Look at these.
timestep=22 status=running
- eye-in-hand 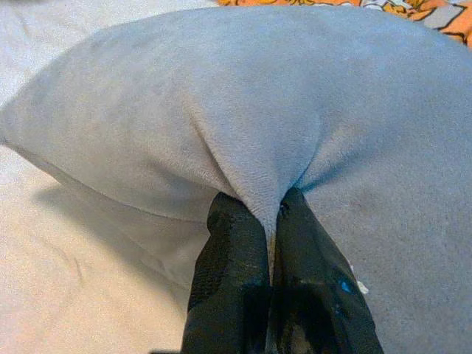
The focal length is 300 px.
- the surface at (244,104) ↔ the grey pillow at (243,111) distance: 3 millimetres.
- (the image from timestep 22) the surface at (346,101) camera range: 112 millimetres.
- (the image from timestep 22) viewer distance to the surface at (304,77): 110 millimetres.
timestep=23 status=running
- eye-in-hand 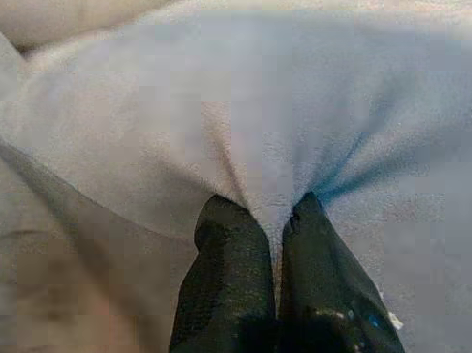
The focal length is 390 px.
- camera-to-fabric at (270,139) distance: 88 millimetres.
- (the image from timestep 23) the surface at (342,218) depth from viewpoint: 102 millimetres.
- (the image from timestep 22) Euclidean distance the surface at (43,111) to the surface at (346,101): 185 millimetres.
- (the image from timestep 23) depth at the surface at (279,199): 78 millimetres.
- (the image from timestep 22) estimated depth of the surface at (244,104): 93 millimetres.
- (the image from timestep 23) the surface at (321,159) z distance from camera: 90 millimetres.
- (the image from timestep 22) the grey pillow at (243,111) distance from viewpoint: 91 millimetres.
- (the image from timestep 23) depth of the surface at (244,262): 66 millimetres.
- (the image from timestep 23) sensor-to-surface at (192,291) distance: 65 millimetres.
